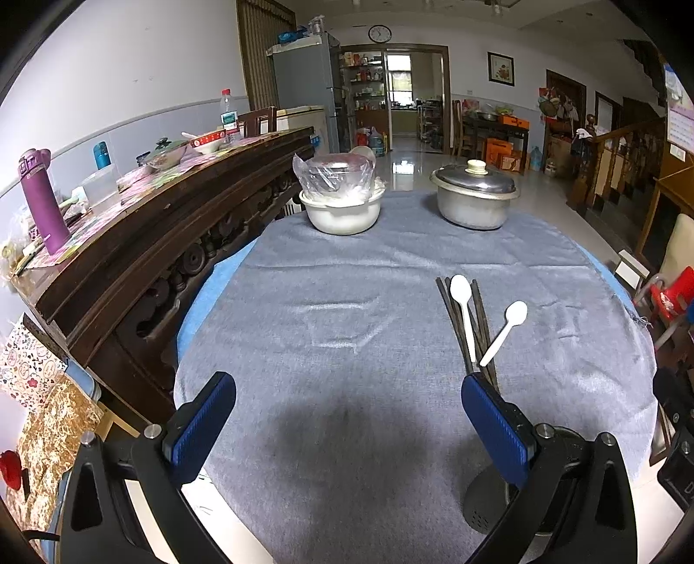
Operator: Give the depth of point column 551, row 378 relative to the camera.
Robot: Point column 551, row 378 has a depth from the camera of 25.0 cm.
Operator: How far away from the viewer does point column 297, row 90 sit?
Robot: From the lens, point column 297, row 90 is about 218.5 cm away.
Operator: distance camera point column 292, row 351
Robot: The z-distance from the camera to point column 292, row 351 is 33.0 cm.
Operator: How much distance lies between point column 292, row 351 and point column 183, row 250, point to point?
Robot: The vector from point column 292, row 351 to point column 183, row 250 has a length of 26.3 cm.
